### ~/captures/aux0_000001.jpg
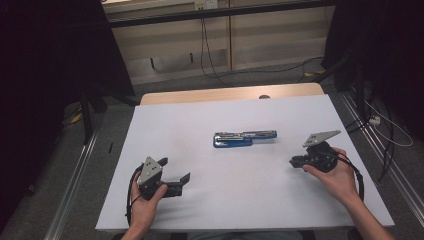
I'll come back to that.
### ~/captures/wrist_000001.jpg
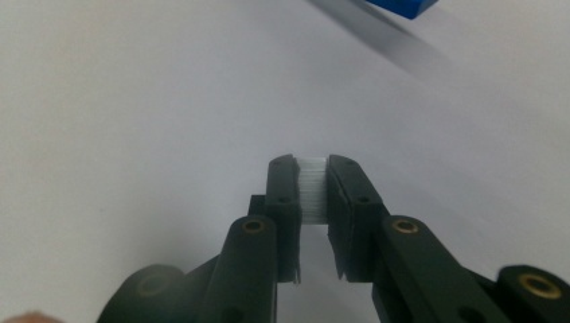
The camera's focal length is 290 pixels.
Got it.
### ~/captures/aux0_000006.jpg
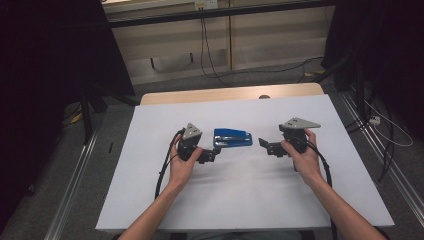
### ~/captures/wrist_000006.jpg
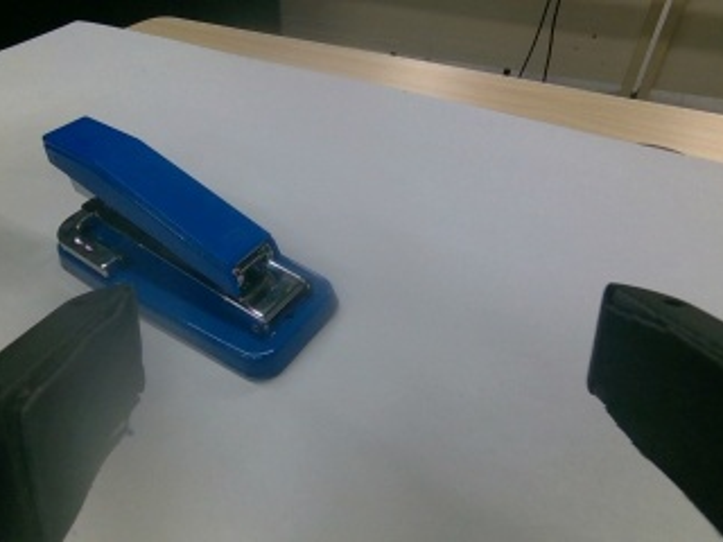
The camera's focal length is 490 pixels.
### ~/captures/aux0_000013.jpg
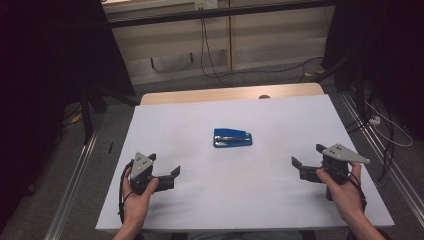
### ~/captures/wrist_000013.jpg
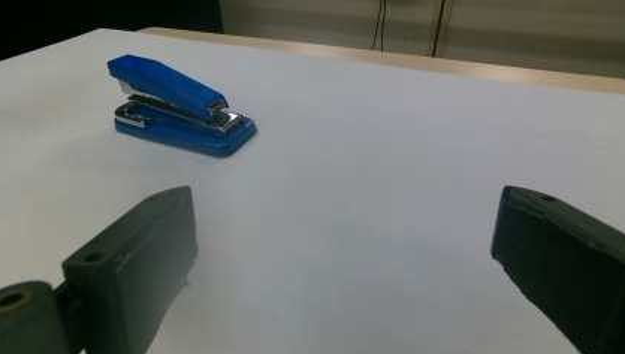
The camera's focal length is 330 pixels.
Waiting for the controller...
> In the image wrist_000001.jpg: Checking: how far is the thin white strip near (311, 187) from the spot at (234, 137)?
73 millimeters.
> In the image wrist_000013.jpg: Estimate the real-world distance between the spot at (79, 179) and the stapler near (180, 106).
93 millimeters.
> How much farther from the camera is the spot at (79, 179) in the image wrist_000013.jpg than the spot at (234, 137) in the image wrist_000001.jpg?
91 millimeters.
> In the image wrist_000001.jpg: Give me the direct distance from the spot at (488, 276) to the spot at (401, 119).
81 millimeters.
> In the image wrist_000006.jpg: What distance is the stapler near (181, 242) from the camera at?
171 millimeters.
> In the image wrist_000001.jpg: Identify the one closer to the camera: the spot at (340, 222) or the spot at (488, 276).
The spot at (340, 222).
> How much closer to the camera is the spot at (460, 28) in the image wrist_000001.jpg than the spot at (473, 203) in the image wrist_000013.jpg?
29 millimeters.
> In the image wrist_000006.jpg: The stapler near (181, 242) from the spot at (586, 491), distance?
149 millimeters.
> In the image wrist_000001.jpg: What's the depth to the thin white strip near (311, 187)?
95 millimeters.
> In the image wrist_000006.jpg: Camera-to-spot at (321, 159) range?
277 millimeters.
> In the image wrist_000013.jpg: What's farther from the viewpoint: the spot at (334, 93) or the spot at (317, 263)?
The spot at (334, 93).
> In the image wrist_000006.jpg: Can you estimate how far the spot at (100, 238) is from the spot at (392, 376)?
139 millimeters.
